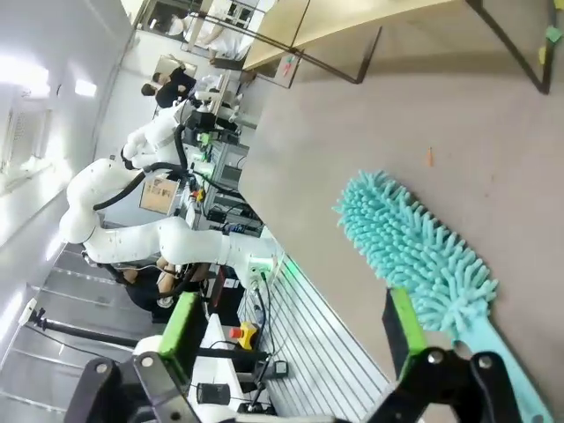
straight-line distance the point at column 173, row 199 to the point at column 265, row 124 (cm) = 249.5
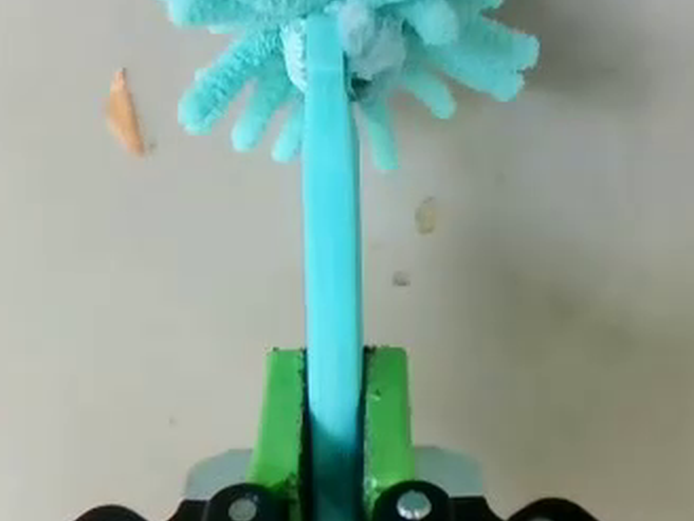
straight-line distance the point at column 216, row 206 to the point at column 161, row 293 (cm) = 4.0
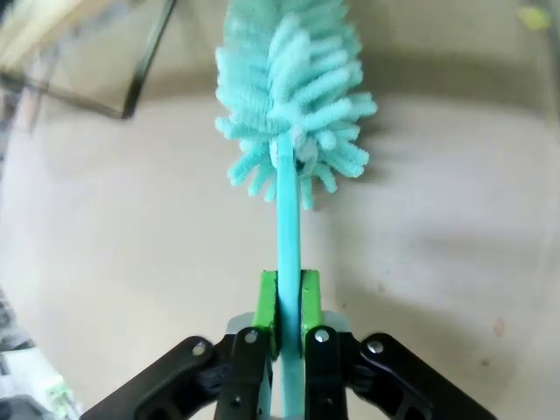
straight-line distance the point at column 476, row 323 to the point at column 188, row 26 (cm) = 36.8
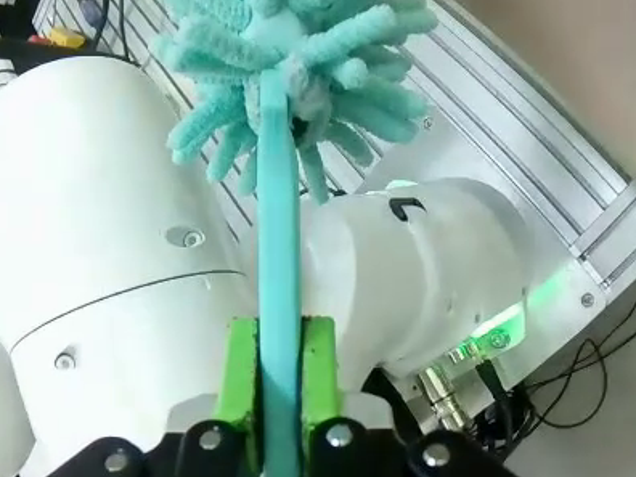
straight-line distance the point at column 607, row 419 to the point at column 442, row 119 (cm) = 92.5
